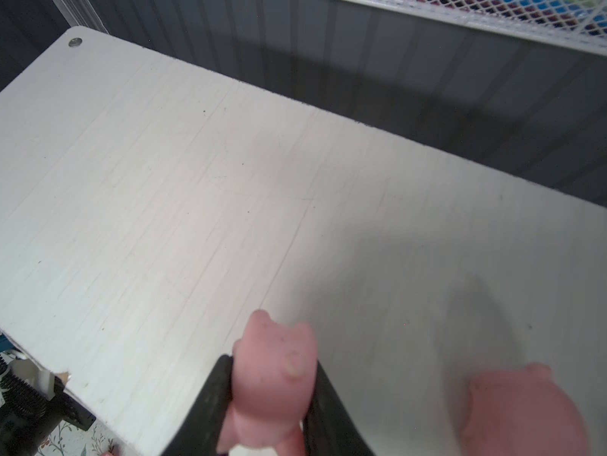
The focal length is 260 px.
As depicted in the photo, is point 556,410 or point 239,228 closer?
point 556,410

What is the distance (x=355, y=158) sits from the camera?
6.34 inches

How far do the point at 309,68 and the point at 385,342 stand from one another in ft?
1.419

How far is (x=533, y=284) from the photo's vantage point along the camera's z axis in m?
0.139

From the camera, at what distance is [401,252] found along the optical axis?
14.2cm

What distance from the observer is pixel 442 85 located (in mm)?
386

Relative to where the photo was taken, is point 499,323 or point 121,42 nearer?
point 499,323

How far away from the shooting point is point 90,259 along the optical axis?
0.132 meters

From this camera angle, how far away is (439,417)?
0.117m

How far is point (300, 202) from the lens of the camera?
15.0 centimetres

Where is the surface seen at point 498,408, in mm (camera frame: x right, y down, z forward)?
(69, 60, 104)

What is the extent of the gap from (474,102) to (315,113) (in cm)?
33.0

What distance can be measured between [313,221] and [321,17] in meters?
0.346

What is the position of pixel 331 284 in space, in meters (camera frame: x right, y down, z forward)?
(0.013, 0.027, 0.134)

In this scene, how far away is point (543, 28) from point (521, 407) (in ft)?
0.737

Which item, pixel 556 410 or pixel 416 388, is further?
pixel 416 388

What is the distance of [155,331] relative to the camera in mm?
122
